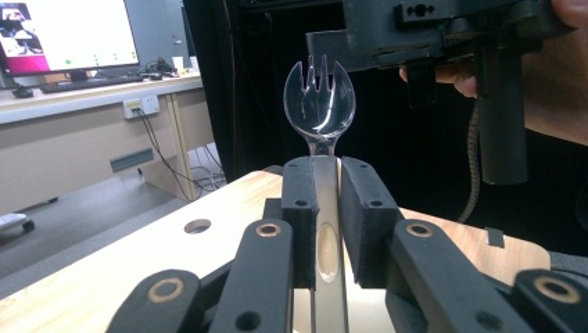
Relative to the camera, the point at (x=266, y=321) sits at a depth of 46 millimeters.
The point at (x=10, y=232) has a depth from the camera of 1532 millimeters.
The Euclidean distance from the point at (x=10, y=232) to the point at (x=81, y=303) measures 1637 millimeters.
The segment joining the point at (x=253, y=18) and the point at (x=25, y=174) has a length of 1182 millimeters.
